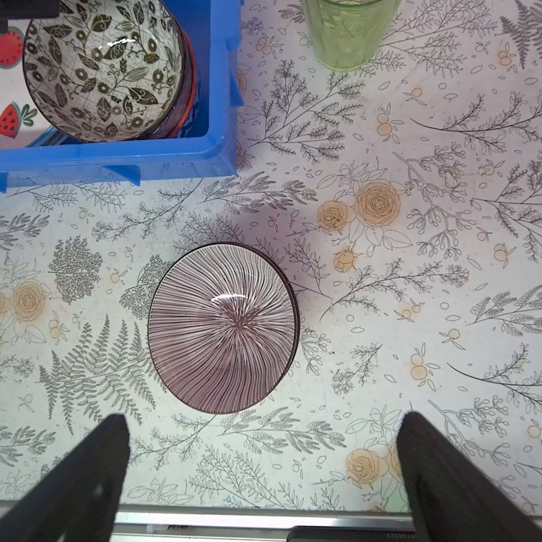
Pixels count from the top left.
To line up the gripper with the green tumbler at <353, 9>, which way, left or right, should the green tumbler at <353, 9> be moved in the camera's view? left
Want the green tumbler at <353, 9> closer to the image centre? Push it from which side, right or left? right
